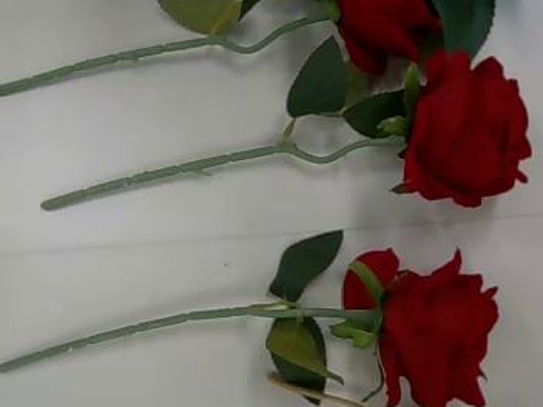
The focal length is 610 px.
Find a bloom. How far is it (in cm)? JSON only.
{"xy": [440, 332], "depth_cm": 30.4}
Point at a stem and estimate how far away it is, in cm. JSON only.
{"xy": [284, 147], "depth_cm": 39.0}
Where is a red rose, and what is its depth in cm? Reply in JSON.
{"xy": [381, 3], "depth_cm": 34.3}
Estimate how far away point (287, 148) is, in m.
0.390
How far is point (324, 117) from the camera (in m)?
0.397
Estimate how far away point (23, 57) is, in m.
0.424
